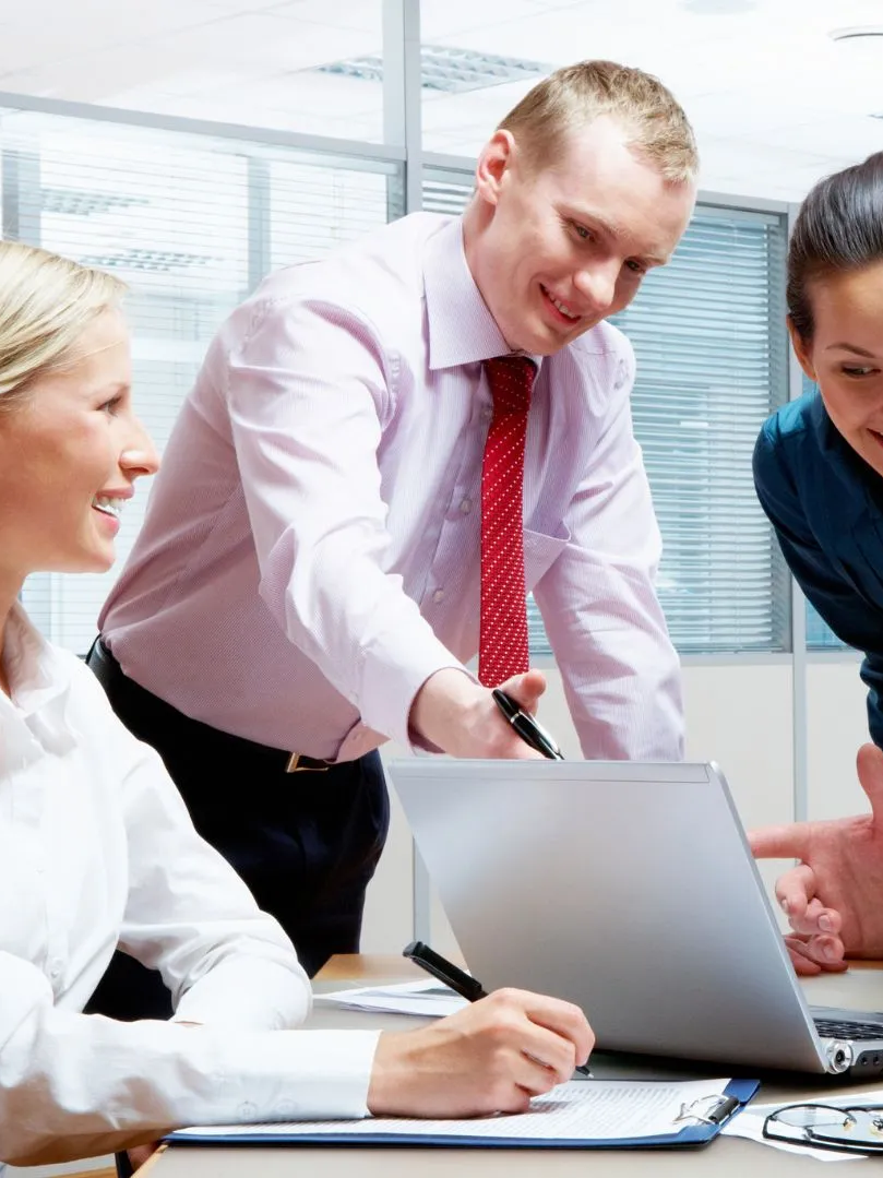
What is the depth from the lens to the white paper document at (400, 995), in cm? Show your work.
Opposite edges: (315, 999), (466, 1000)
True size across the line of sight ≈ 14.0 cm
Size in the image = √((466 − 315)² + (1000 − 999)²) = 151 px
Focal length ≈ 1740 px
Distance = focal length × true size ÷ size in the image = 1740 × 14.0 ÷ 151 = 161.3 cm
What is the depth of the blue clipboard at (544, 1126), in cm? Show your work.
Opposite edges: (170, 1134), (720, 1134)
True size across the line of sight ≈ 34.0 cm
Size in the image = 720 − 170 = 550 px
Distance = focal length × true size ÷ size in the image = 1740 × 34.0 ÷ 550 = 107.6 cm
